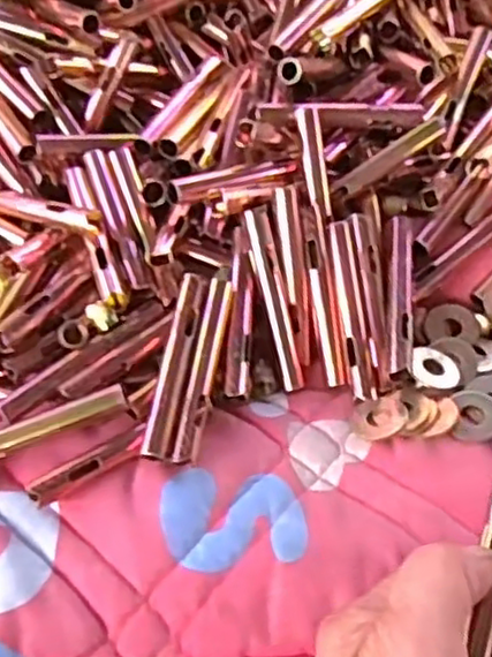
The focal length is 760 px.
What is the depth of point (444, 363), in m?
0.340
